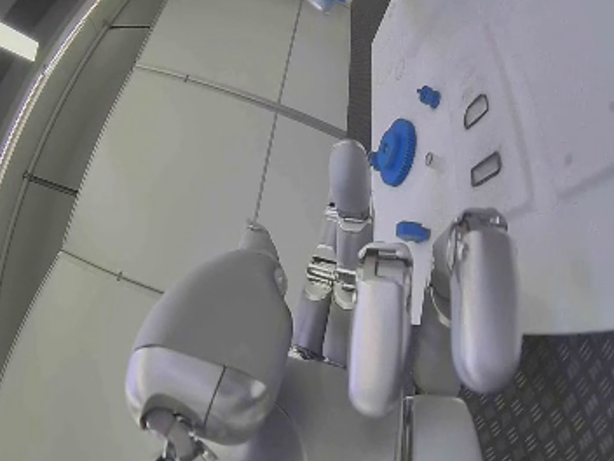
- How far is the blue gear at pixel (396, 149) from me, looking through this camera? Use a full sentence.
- The blue gear at pixel (396, 149) has a depth from the camera of 187 mm.
